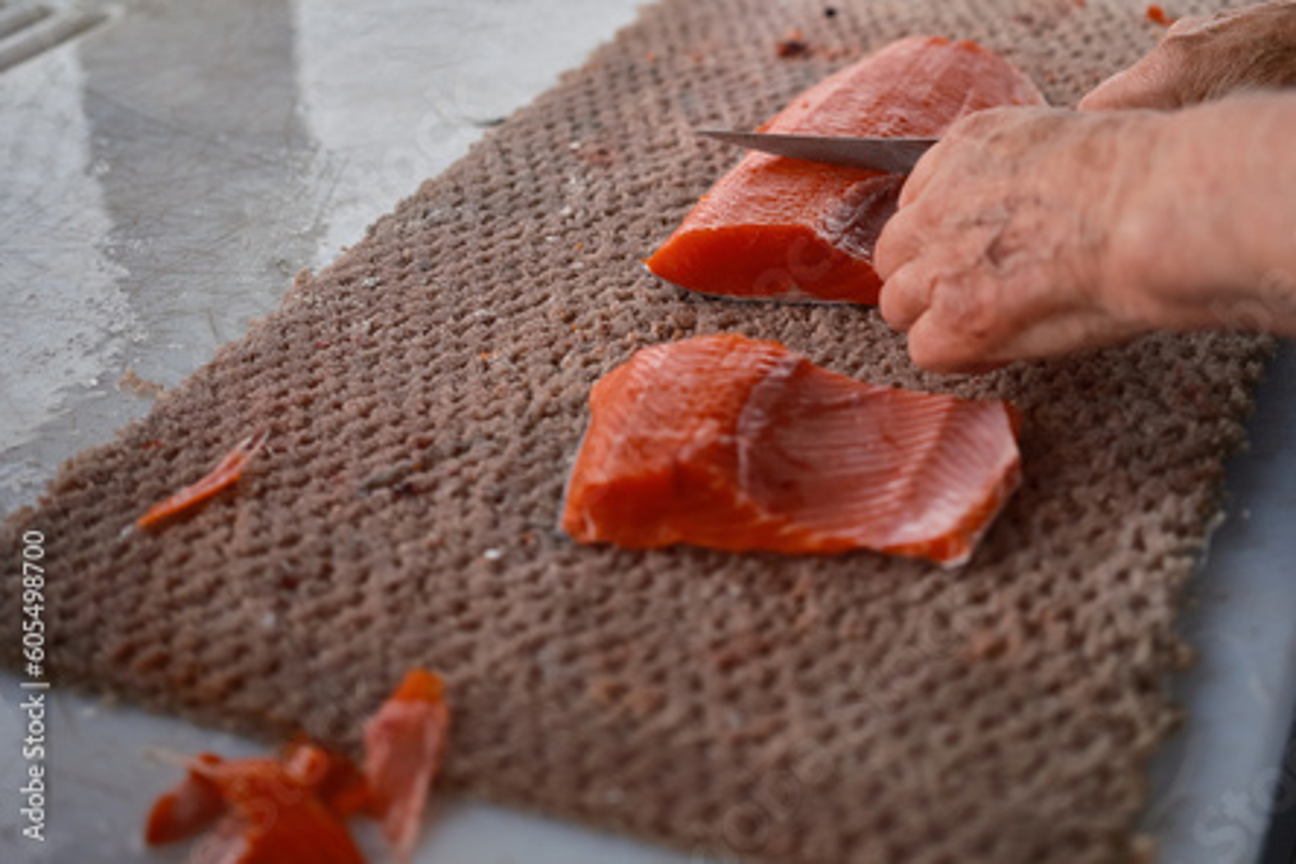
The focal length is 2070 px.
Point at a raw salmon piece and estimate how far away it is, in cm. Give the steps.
Location: (786, 459)
Endpoints: (582, 448), (1014, 477)
Span in pixels = sqrt((1014 - 582)^2 + (477 - 448)^2) = 433 px
Actual span: about 13.3 cm
Distance from the camera = focal length * actual span / span in pixels = 2070 * 13.3 / 433 = 63.6 cm
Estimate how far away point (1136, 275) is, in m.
0.565
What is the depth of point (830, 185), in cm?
75.1
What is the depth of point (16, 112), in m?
0.949
